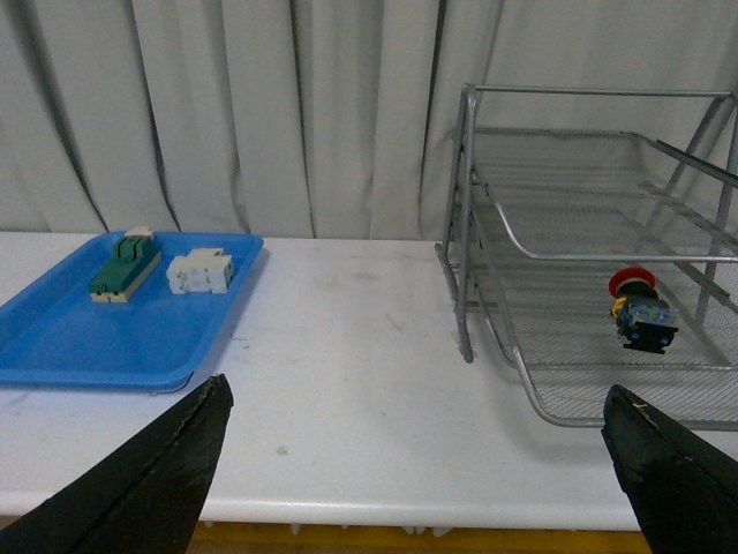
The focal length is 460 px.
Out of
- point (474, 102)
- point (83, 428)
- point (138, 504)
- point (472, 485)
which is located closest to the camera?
point (138, 504)

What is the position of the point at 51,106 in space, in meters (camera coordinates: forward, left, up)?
(0.634, 0.441, 0.246)

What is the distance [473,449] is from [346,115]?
1.495 feet

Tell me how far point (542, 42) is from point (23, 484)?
706mm

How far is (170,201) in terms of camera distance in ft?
2.322

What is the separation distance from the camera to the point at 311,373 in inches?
18.83

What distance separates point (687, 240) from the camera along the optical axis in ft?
1.728

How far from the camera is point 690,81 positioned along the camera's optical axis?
0.595 m

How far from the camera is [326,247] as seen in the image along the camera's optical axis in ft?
2.387

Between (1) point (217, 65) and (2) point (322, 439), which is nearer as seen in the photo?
(2) point (322, 439)

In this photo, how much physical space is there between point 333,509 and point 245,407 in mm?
136

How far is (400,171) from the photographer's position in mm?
665

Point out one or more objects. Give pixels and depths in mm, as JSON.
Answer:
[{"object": "white block", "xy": [198, 271], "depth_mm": 592}, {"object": "white table", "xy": [347, 382], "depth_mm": 467}]

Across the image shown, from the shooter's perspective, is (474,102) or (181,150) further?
(181,150)

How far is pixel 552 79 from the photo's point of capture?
597 millimetres

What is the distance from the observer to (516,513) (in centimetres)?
34.7

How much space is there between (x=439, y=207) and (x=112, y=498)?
0.675 m

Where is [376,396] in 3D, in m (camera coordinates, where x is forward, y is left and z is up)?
(0.451, -0.008, -0.110)
